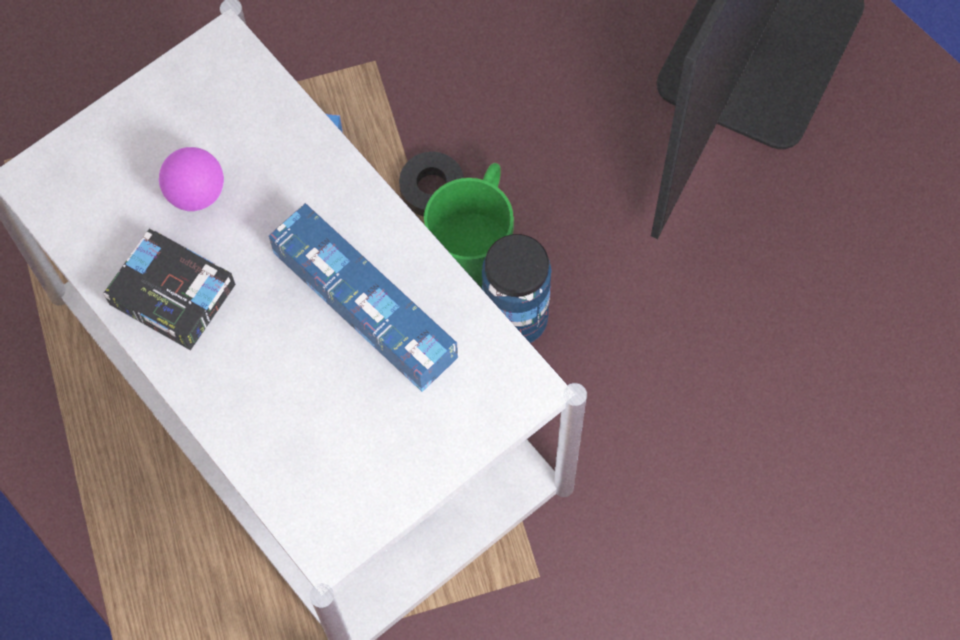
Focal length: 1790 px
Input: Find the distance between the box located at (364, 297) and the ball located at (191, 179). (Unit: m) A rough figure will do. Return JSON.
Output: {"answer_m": 0.2}
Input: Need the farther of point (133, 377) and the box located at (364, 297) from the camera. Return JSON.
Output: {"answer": "point (133, 377)"}
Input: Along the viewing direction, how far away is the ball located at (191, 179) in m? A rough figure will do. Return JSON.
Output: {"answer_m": 1.5}
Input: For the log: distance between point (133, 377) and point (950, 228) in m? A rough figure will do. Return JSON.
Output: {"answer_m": 0.9}
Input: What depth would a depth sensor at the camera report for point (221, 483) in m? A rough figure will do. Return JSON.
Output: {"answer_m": 1.8}
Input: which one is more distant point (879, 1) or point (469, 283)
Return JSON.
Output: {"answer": "point (879, 1)"}
